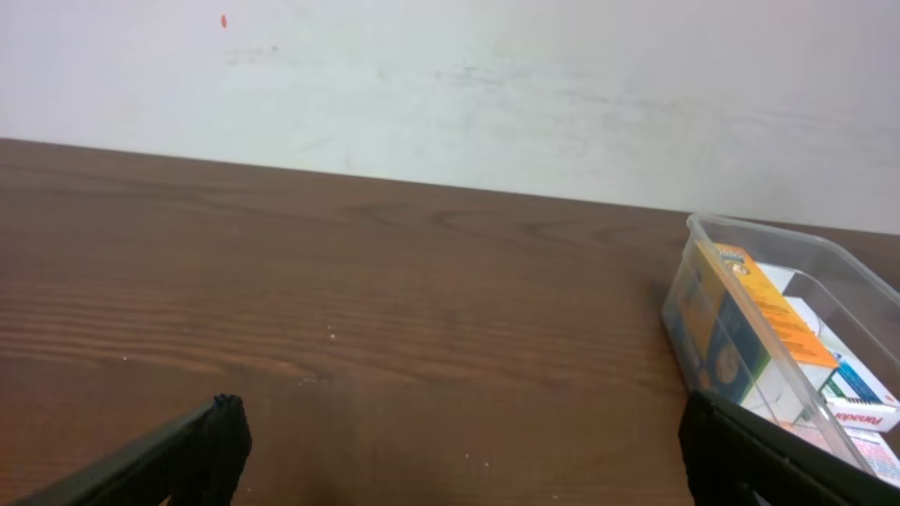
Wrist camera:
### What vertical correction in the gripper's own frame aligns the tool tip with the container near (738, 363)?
Down 121 millimeters.

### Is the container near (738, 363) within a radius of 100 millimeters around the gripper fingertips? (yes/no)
No.

